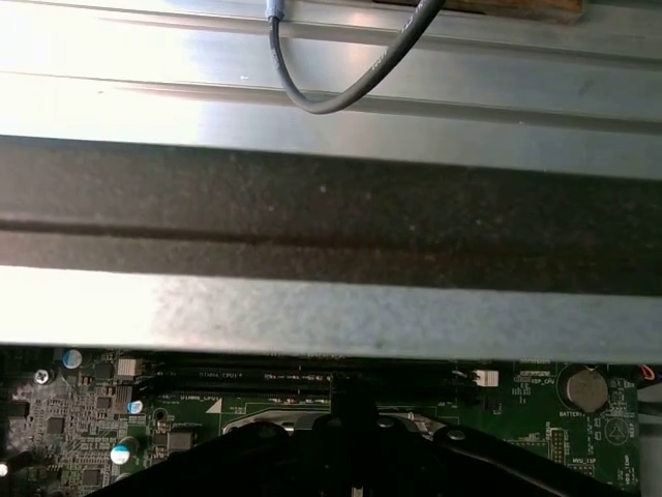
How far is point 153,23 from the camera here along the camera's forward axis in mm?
223

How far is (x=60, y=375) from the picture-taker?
0.178 meters

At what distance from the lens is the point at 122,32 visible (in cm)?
22.1

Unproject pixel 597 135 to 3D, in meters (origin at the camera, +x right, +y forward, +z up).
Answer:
(0.158, 0.238, 0.071)

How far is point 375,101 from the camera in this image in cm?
23.0

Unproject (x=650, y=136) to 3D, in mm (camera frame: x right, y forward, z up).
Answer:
(191, 241, 71)

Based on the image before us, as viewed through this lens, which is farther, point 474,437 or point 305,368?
point 305,368

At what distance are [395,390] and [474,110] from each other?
162mm

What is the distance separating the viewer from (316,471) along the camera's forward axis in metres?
0.092

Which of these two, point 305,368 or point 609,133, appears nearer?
point 305,368

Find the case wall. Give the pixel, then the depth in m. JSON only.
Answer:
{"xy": [331, 222], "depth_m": 0.038}

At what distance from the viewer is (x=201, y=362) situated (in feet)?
0.594

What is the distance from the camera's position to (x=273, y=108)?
0.225 meters

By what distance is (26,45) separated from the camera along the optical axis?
0.709 feet

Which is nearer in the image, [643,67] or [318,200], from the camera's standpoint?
[318,200]

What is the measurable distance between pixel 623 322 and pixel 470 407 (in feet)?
0.545

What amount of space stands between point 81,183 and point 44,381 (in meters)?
0.184
